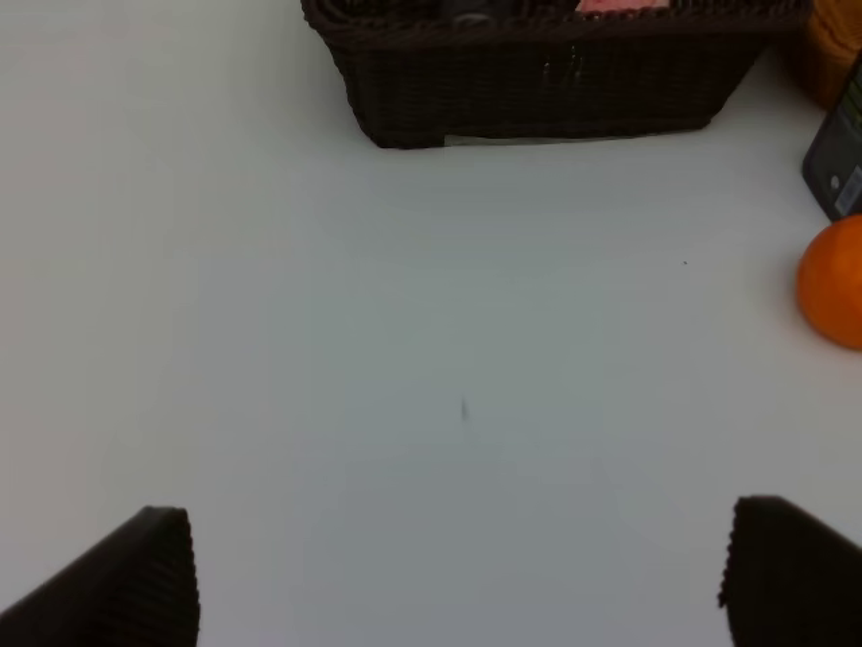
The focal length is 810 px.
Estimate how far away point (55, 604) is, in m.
0.090
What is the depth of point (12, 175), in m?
0.509
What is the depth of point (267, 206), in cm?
50.5
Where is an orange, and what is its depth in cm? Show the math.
Position in the image: (830, 266)
Edge pixels: (829, 227), (829, 337)
Size in the image = 337 − 227 = 110 px
Real size ≈ 6.1 cm
Distance from the camera = focal length × real size / size in the image = 810 × 6.1 / 110 = 44.9 cm
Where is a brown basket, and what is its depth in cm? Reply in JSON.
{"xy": [546, 73], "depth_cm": 49.3}
